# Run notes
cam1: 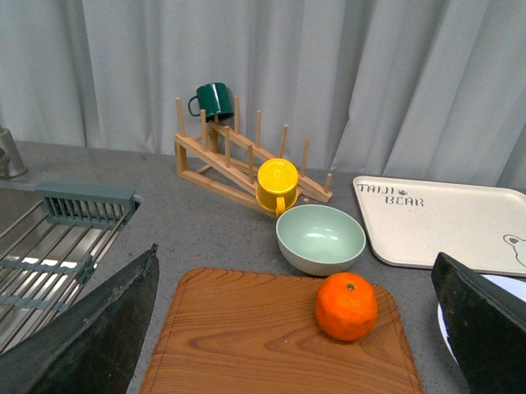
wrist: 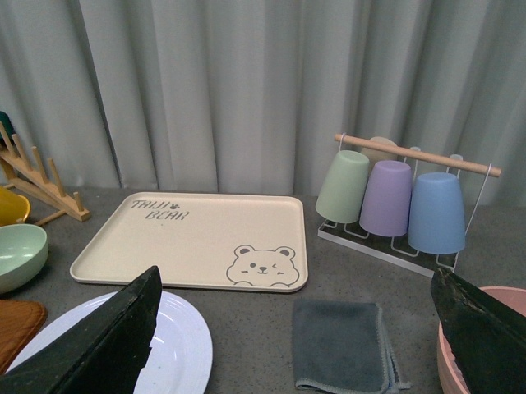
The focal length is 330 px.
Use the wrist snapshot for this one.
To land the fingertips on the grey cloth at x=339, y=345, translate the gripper 0.086 m right, 0.293 m down and 0.188 m forward.
